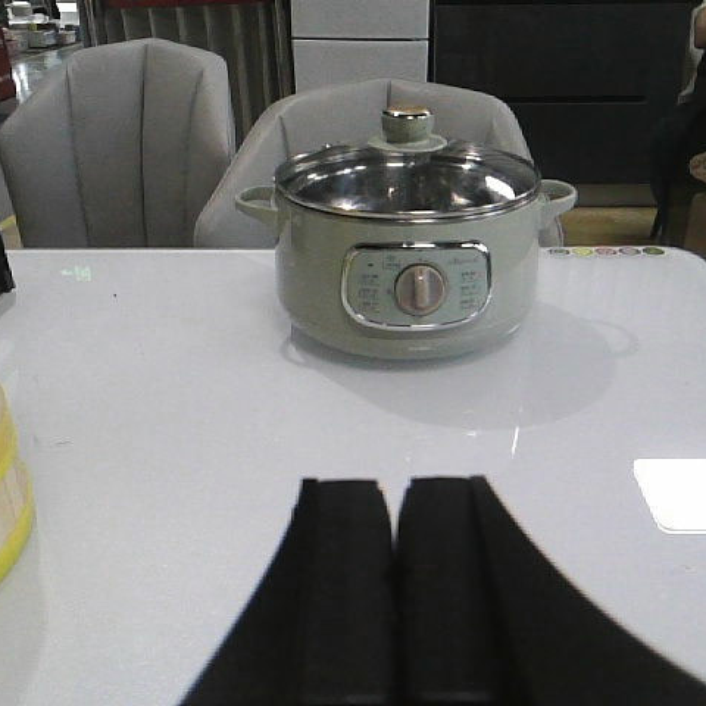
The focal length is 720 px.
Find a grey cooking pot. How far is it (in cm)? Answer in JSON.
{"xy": [406, 231], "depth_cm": 55.6}
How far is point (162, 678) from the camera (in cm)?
36.1
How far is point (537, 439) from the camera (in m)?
0.533
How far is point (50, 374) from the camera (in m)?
0.623
